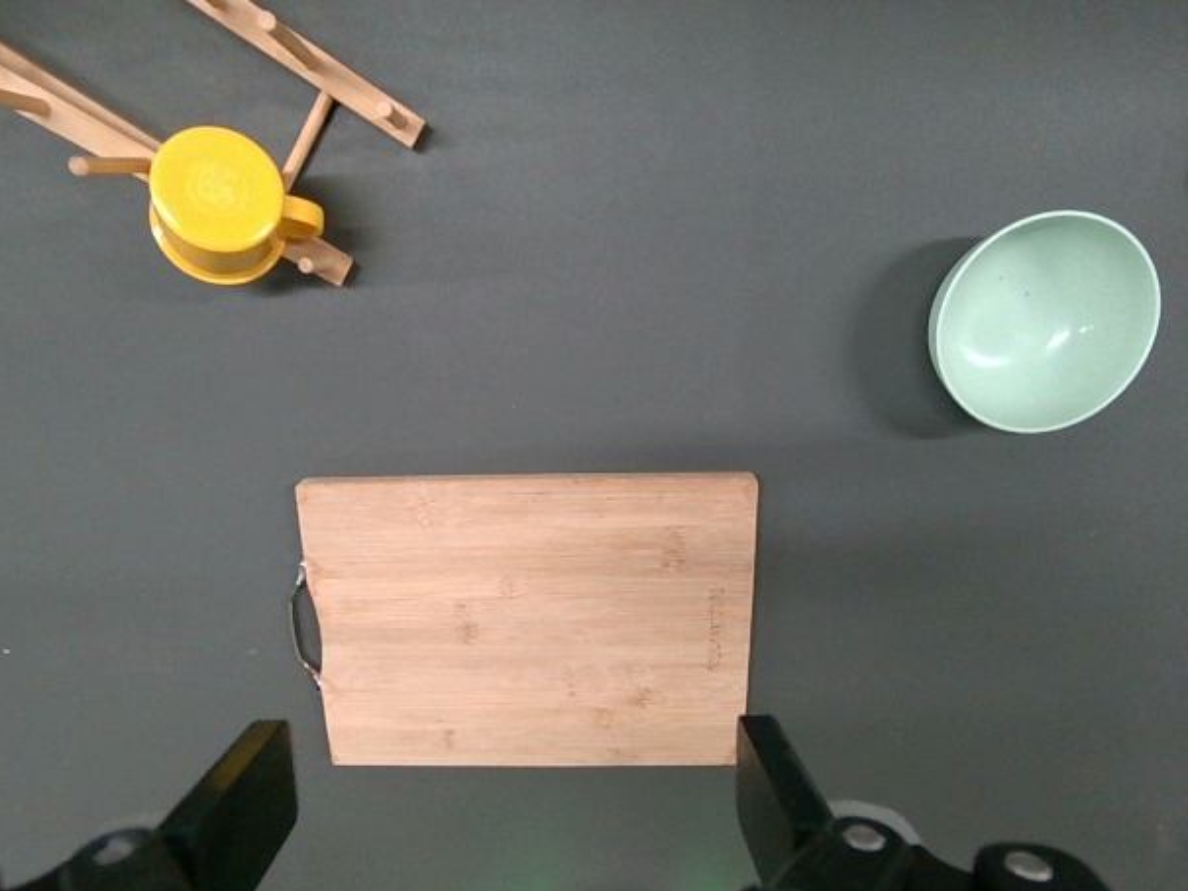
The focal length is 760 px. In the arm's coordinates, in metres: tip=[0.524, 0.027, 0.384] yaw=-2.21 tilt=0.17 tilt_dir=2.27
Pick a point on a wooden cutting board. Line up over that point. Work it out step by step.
Wooden cutting board: pixel (540, 619)
Where the gripper would land: (572, 426)
Gap right in the image ≈ -0.026 m
Gap up in the image ≈ -0.145 m
Image right, in the arm's axes = (cos(yaw), sin(yaw)) = (cos(-2.21), sin(-2.21)) = (-0.597, -0.803)
Image up, in the arm's axes = (-sin(yaw), cos(yaw)) = (0.803, -0.597)
Move = gap right × image right + gap up × image up = -0.026 × (-0.597, -0.803) + (-0.145) × (0.803, -0.597) = (-0.101, 0.107) m
Goal = tip + move = (0.524, 0.027) + (-0.101, 0.107) = (0.423, 0.134) m
Distance to move = √((-0.101)² + 0.107²) = 0.147 m
Lined up before the move (within 0.02 m)? 0.147 ≥ 0.02, so no
